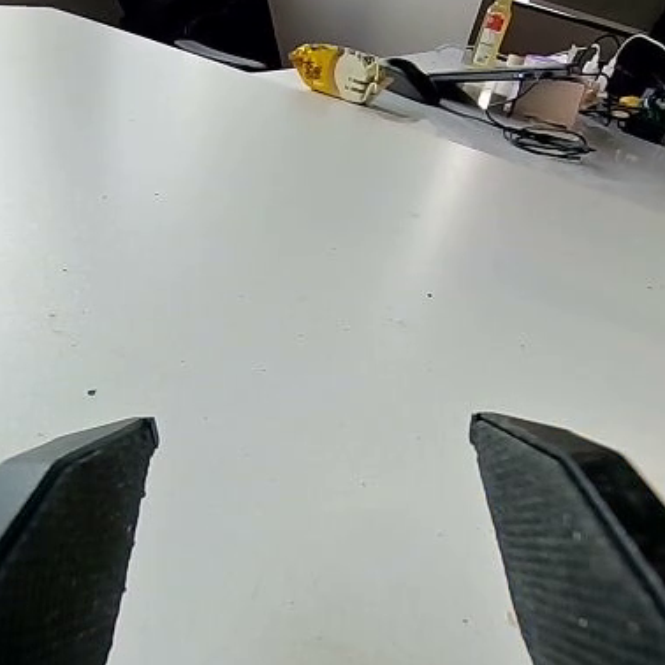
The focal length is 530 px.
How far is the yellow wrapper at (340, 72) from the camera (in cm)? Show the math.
Actual size ~ 10.2 cm
Edge pixels: (290, 57), (384, 85)
Apparent size = sqrt((384 - 290)**2 + (85 - 57)**2) = 98 px
Distance from the camera = focal length * actual size / apparent size = 530 * 10.2 / 98 = 55.2 cm
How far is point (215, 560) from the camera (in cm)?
11.9
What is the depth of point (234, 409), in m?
0.158
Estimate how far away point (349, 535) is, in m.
0.132
